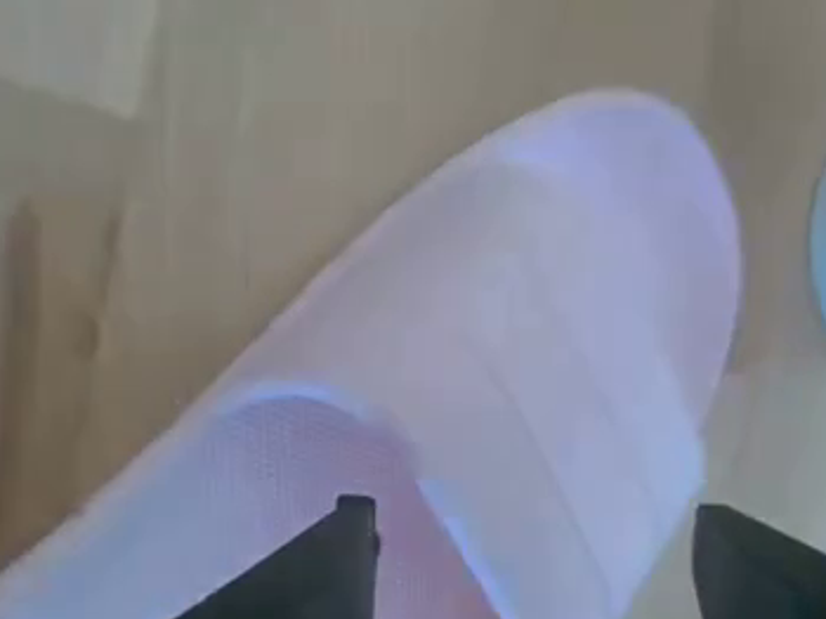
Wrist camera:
Would the gripper still be short of the pink slide located at (473, 386) after advancing 1.9 cm in the direction it points?
Yes.
For alignment with the pink slide located at (473, 386), how should the TCP move sideways and vertically in the tool frame? Use cm.
Left 1.2 cm and up 1.0 cm.
